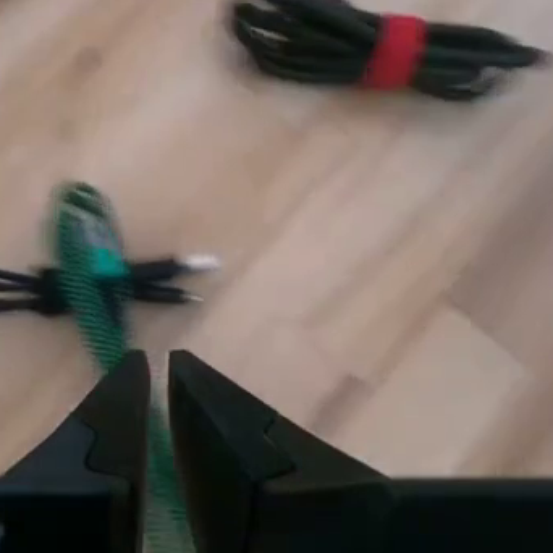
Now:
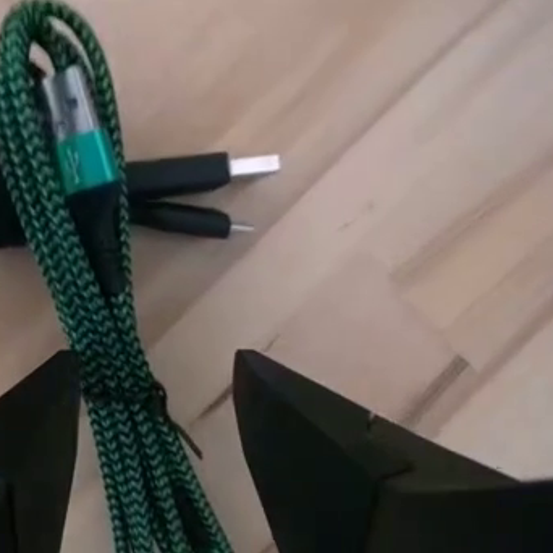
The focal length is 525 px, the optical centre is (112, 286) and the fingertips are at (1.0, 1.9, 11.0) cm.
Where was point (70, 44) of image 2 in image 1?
[92, 204]
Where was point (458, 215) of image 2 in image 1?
[336, 285]
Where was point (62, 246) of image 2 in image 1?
[92, 309]
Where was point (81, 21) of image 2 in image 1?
[98, 191]
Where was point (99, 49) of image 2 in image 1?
[110, 205]
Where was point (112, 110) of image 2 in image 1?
[120, 238]
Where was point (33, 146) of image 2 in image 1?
[77, 255]
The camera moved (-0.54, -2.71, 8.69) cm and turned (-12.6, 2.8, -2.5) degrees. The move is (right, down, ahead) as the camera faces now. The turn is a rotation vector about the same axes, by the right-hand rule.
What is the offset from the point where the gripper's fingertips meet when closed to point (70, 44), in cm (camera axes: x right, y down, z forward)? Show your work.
Same point in image 1: (92, 204)
Lens distortion: small
Without the rotation = (92, 204) rotated by (12.6, -2.8, 2.5) degrees = (71, 78)
Disparity in y = 78 − 44 = 34 px
Pixels from centre = 78 − 286 = -208 px
Depth = (focal length × move down − pixels from centre × move ahead) ÷ disparity = (525 × (-2.71) − (-208) × 8.69) ÷ 34 = (-1422.75 − (-1807.52)) ÷ 34 = 384.77 ÷ 34 = 11.3 cm
Right of the camera = (x − centre x) × depth ÷ focal length = (70 − 112) × 11.3 ÷ 525 = -0.9 cm
Down from the camera = (y − centre y) × depth ÷ focal length = (44 − 286) × 11.3 ÷ 525 = -5.2 cm
Offset = (right, down, depth) − fingertips = (-0.9, -5.2, 11.3) − (1.0, 1.9, 11.0) = (-1.9, -7.1, 0.3) cm
Between the fingers? no
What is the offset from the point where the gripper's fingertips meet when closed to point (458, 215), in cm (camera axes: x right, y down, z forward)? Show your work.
Same point in image 1: (336, 285)
Lens distortion: small
Without the rotation = (336, 285) rotated by (12.6, -2.8, 2.5) degrees = (313, 178)
Disparity in x = 313 − 458 = -145 px
Pixels from centre = 313 − 112 = 201 px
Depth = (focal length × move right − pixels from centre × move ahead) ÷ disparity = (525 × (-0.54) − 201 × 8.69) ÷ (-145) = (-283.5 − 1746.69) ÷ (-145) = -2030.19 ÷ (-145) = 14.0 cm
Right of the camera = (x − centre x) × depth ÷ focal length = (458 − 112) × 14.0 ÷ 525 = 9.2 cm
Down from the camera = (y − centre y) × depth ÷ focal length = (215 − 286) × 14.0 ÷ 525 = -1.9 cm
Offset = (right, down, depth) − fingertips = (9.2, -1.9, 14.0) − (1.0, 1.9, 11.0) = (8.2, -3.8, 3.0) cm
Between the fingers? no
